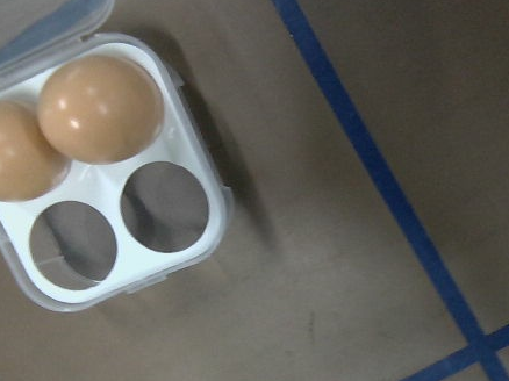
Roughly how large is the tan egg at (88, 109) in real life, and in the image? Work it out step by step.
Physical span ≈ 4.7 cm
Edge pixels: (38, 109), (163, 109)
Span in the image = 163 - 38 = 125 px
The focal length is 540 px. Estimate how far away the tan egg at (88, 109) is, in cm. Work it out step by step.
Depth = focal length * physical span / span in the image = 540 * 4.7 / 125 = 20.3 cm
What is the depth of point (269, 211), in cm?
26.6
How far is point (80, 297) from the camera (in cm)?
24.2
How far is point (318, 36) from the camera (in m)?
0.25
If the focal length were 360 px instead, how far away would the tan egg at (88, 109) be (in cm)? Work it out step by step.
Depth = focal length * physical span / span in the image = 360 * 4.7 / 125 = 13.5 cm
